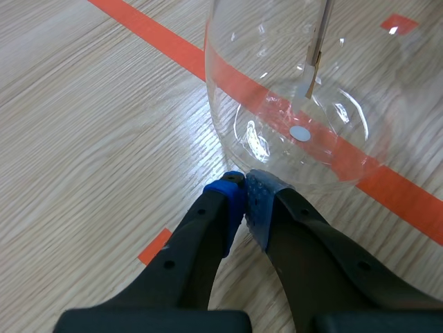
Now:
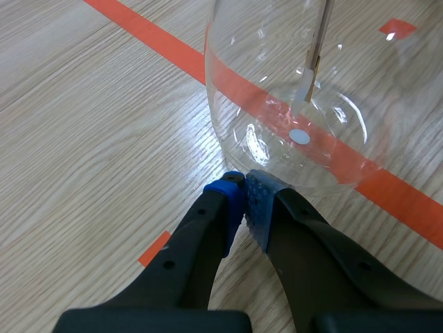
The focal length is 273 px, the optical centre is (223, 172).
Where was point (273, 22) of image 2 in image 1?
[274, 18]
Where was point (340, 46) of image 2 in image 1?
[342, 40]
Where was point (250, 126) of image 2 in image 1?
[250, 123]
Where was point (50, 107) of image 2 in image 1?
[49, 103]
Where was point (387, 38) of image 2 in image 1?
[390, 32]
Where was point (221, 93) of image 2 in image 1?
[221, 89]
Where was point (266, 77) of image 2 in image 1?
[266, 73]
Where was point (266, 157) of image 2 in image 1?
[267, 154]
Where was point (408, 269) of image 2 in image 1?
[409, 267]
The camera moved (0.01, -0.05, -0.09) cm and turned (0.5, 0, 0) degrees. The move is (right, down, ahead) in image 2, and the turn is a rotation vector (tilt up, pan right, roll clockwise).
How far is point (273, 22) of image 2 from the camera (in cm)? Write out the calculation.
Same point in image 1: (274, 18)
Lens distortion: small
With the camera's turn undone = (274, 18) rotated by (-0.5, 0, 0) degrees = (274, 21)
Disparity in x = 274 - 273 = 1 px, too small to triangulate
Depth ≈ 20.4 cm
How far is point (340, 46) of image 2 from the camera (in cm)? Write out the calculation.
Same point in image 1: (342, 40)
Lens distortion: small
With the camera's turn undone = (342, 40) rotated by (-0.5, 0, 0) degrees = (342, 43)
Disparity in y = 43 - 46 = -3 px, too small to triangulate
Depth ≈ 18.6 cm
